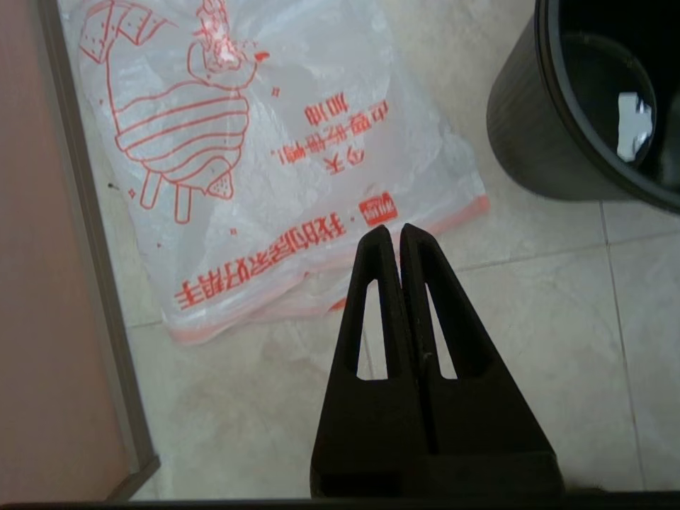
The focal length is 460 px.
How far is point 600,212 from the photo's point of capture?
0.531m

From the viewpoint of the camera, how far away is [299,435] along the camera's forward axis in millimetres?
579

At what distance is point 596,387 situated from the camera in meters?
0.543

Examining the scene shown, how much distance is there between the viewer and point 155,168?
475 mm

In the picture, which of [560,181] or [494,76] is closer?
[560,181]

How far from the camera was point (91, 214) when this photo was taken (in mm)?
568

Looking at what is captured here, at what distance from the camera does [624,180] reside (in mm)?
256

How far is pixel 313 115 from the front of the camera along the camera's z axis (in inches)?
20.08

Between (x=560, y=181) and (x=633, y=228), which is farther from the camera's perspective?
(x=633, y=228)

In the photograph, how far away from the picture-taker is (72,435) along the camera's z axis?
0.511 meters

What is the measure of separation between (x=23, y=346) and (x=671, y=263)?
28.04 inches

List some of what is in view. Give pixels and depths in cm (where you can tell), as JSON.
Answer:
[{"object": "bin", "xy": [524, 134]}, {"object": "new bag", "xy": [256, 163], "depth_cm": 52.7}]

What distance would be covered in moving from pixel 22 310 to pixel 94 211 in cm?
15.2

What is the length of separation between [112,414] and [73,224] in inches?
9.36

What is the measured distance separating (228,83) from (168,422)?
0.423 metres

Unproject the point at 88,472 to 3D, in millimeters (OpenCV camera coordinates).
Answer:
(-285, 247, 526)

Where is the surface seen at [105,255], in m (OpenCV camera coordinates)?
(-0.290, 0.001, 0.581)
